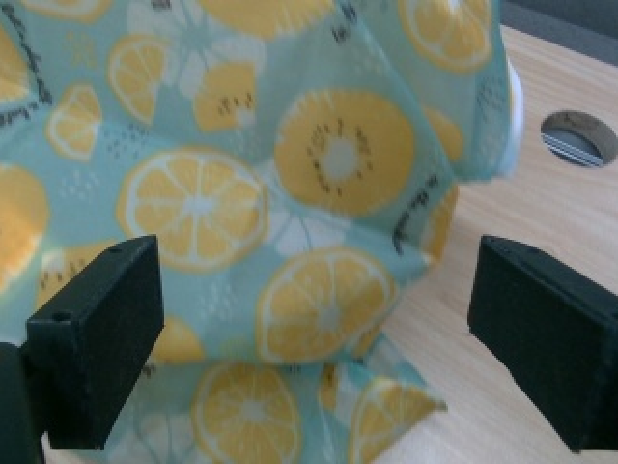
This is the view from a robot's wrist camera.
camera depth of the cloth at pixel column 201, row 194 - 14.8 centimeters
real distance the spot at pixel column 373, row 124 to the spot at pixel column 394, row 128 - 0.7 centimeters
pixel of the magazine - not in the image
